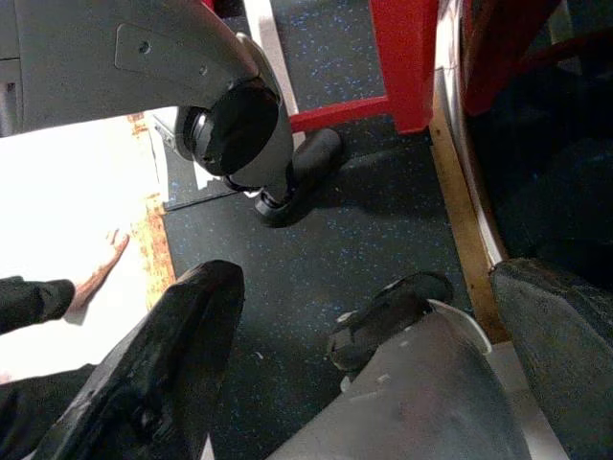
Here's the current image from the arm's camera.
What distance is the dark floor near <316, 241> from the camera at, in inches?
26.5
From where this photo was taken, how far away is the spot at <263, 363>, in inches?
27.3
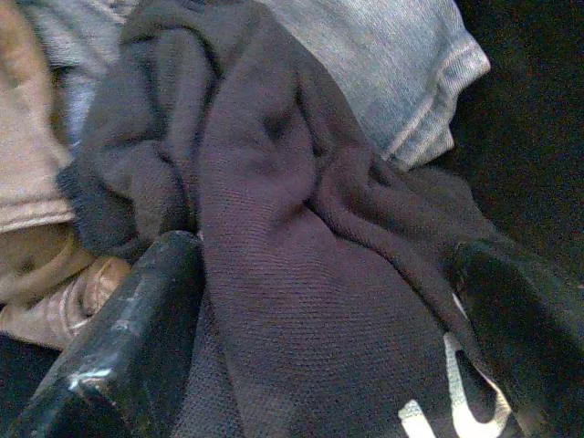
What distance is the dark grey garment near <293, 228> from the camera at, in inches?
3.4
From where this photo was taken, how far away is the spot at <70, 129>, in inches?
4.9
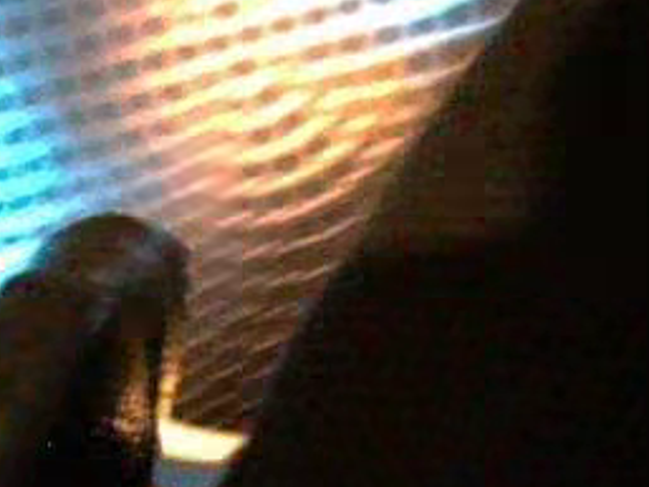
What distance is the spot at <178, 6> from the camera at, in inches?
15.1
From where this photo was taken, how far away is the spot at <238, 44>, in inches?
15.1
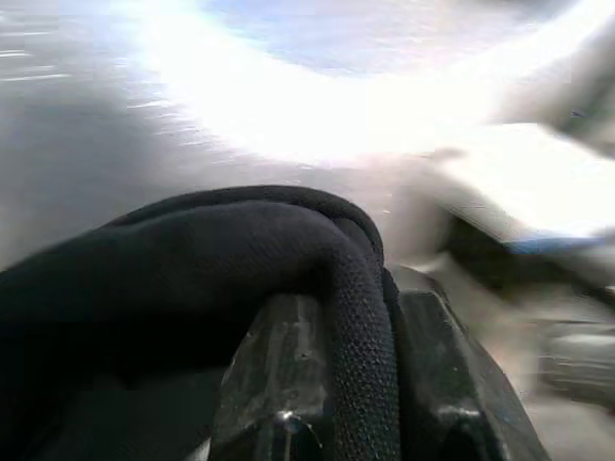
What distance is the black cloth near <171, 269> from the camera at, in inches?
3.1
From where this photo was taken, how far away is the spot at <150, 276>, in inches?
3.2
